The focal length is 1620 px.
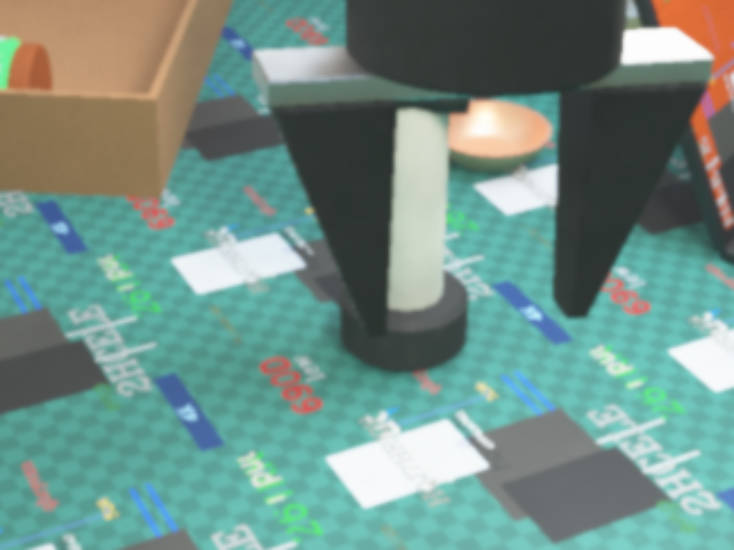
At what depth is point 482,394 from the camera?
3.006 feet

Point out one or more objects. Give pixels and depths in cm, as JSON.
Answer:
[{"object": "bowl", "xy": [496, 135], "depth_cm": 117.6}]

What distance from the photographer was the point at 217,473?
2.802ft

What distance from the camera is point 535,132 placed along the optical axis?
45.66 inches

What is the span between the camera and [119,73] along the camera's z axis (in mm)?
1262

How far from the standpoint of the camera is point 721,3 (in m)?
1.057
